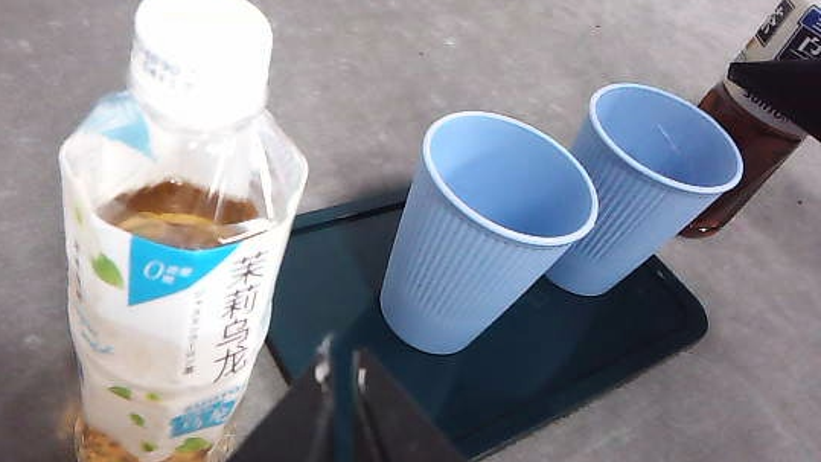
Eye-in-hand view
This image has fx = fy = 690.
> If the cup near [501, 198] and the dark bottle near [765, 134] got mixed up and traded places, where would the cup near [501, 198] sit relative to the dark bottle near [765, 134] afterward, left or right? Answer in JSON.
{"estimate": "right"}
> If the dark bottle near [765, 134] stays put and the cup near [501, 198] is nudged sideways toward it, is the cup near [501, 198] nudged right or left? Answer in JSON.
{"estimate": "right"}
